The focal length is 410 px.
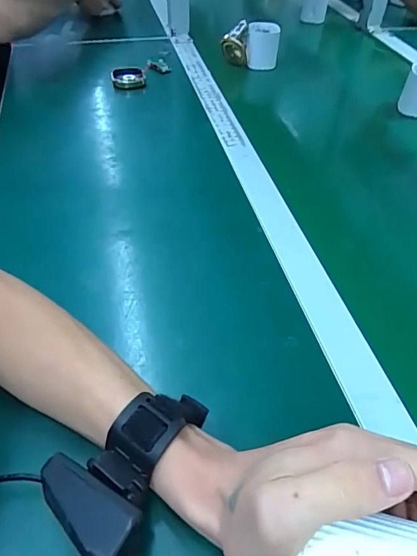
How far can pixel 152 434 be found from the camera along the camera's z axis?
23.9 cm

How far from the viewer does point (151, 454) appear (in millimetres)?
235

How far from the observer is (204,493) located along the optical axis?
22.3cm

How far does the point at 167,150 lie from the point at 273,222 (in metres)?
0.18

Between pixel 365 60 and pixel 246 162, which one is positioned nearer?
pixel 246 162

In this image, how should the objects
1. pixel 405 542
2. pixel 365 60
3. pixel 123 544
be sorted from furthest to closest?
pixel 365 60 → pixel 123 544 → pixel 405 542

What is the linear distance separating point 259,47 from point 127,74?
244mm

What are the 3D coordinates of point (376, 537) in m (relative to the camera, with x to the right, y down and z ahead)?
(0.073, 0.113, 0.182)

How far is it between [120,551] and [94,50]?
82.5 cm

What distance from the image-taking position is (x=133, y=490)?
237mm

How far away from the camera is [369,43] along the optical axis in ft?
2.85

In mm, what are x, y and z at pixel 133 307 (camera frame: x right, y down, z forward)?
(-68, 26, 372)

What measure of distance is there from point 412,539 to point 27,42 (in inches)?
34.88

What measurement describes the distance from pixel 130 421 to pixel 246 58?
0.69 m

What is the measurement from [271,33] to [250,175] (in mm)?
355

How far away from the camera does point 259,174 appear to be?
0.50 meters

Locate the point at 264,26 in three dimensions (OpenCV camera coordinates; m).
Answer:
(0.096, -0.433, 0.685)

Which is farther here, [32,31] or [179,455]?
[32,31]

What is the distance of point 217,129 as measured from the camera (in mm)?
575

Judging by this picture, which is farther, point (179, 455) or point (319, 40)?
point (319, 40)

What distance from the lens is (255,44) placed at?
704 millimetres

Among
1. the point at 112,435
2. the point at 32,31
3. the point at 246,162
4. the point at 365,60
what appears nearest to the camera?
the point at 112,435

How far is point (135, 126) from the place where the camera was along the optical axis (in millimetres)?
571
